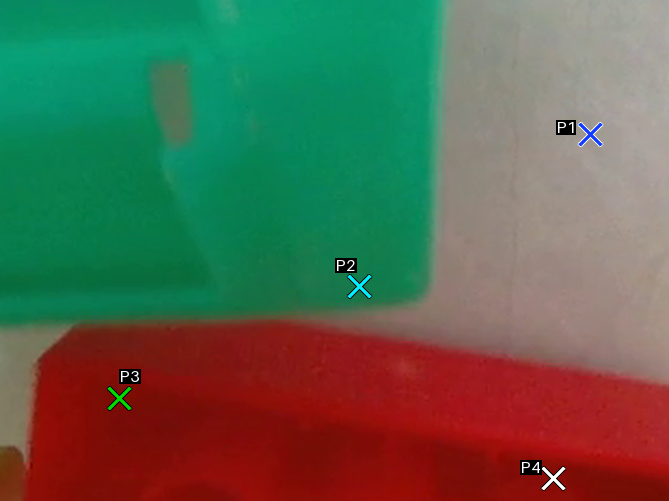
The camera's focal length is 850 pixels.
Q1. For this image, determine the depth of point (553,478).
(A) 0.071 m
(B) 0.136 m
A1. (A)

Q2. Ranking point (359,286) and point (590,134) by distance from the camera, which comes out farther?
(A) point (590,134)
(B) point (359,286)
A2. (A)

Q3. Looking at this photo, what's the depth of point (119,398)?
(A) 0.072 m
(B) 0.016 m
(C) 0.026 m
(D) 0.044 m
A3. (A)

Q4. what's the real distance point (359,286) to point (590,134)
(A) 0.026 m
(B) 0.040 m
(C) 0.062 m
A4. (B)

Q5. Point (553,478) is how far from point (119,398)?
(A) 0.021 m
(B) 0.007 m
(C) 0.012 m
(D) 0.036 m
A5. (D)

